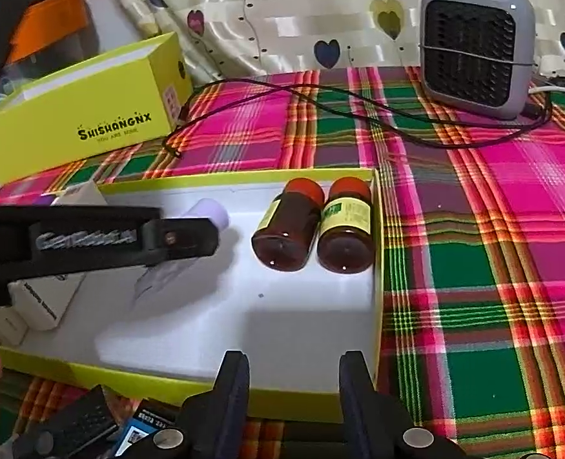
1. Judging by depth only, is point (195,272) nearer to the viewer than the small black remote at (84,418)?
Nope.
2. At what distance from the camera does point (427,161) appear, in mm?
Roughly 306 millimetres from the viewpoint.
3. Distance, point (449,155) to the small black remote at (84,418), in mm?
My estimate is 317 millimetres.
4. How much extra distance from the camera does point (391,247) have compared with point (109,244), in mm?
129 millimetres behind.
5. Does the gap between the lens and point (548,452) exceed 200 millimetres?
Nope.
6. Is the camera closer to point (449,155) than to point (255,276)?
Nope.
